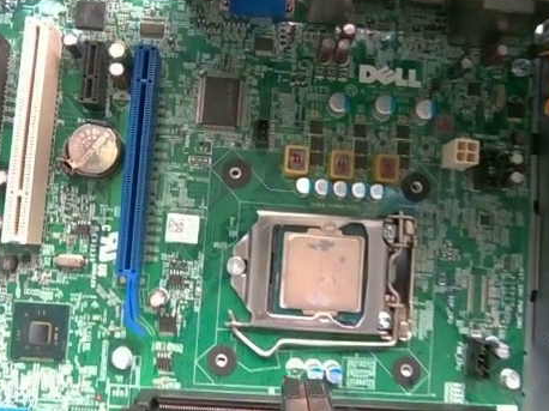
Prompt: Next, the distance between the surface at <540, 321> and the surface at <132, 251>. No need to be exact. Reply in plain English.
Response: They're about 7 in apart.

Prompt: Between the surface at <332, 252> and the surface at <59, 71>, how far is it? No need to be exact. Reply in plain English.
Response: Just about 5 in.

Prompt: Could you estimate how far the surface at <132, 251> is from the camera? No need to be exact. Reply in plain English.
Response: The surface at <132, 251> sits about 7 in away.

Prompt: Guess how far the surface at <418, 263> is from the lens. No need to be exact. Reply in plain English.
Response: It's 8 in away.

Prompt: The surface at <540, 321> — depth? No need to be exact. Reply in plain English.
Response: It's roughly 8 in from the lens.

